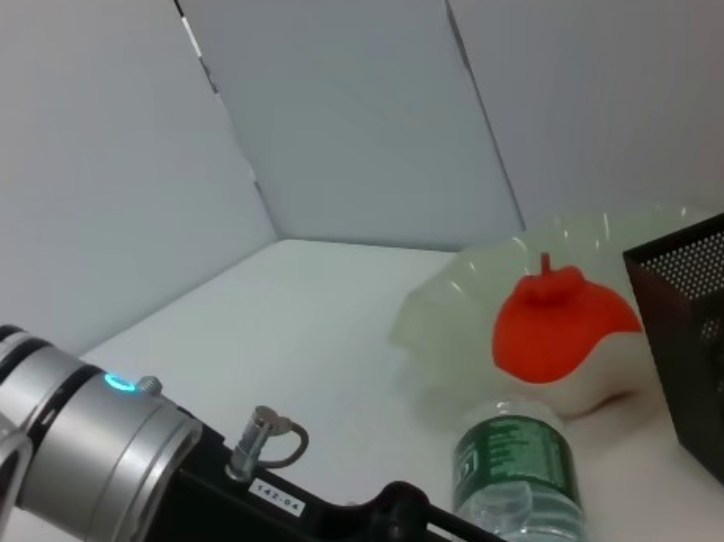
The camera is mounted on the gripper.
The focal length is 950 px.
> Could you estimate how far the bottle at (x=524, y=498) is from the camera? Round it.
The estimated depth of the bottle at (x=524, y=498) from the camera is 0.42 m.
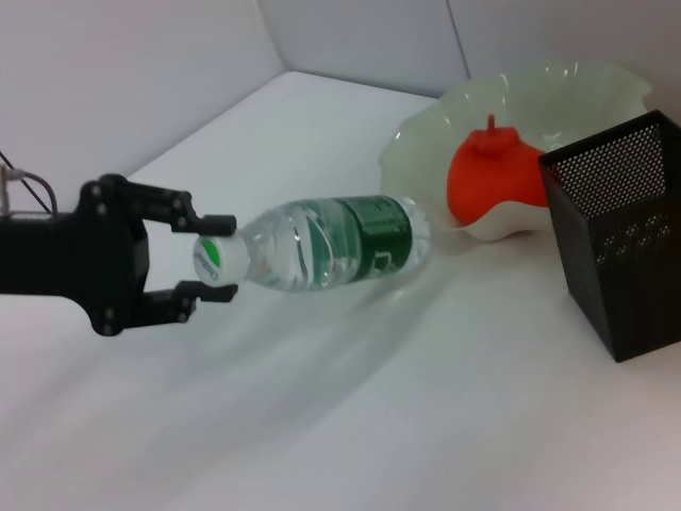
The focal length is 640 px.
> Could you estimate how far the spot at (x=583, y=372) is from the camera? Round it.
The estimated depth of the spot at (x=583, y=372) from the camera is 0.39 m.
